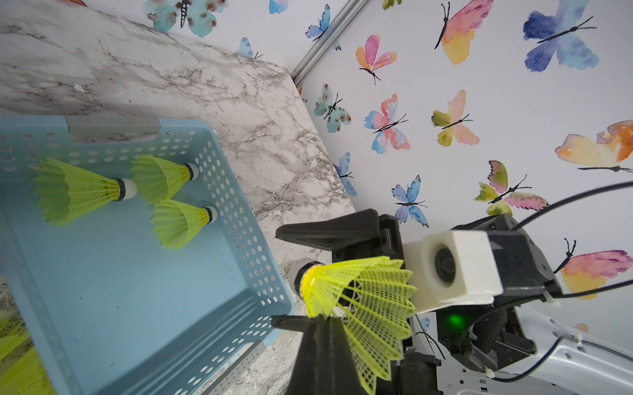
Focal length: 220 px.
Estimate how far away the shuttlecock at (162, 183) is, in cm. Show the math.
Physical size ≈ 5.2 cm
Edge pixels: (160, 199), (167, 160)
Size in the image = √((167 − 160)² + (199 − 160)²) = 40 px
Depth = focal length × physical size / size in the image = 220 × 5.2 / 40 = 28.6 cm
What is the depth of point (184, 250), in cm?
32.0
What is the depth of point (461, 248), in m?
0.111
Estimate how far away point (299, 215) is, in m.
0.517
